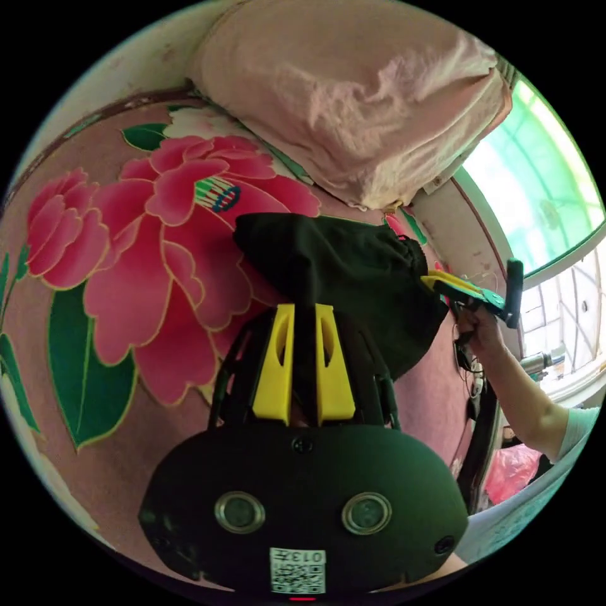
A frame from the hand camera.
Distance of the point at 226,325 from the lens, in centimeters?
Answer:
17.8 cm
